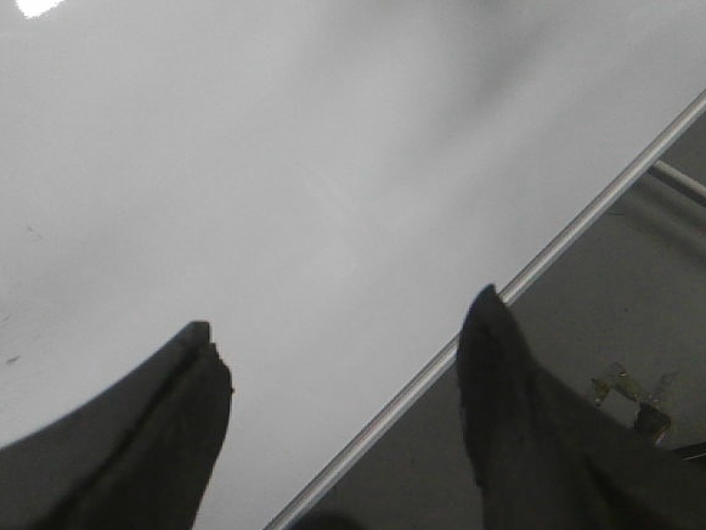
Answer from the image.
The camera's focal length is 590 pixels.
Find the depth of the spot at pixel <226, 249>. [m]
0.357 m.
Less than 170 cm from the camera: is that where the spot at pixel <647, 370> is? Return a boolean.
True
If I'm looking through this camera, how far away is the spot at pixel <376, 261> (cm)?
41.2 cm.
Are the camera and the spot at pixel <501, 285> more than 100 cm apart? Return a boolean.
False
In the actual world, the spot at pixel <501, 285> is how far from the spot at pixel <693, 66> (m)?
0.245 m.
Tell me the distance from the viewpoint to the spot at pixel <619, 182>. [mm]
493 mm.
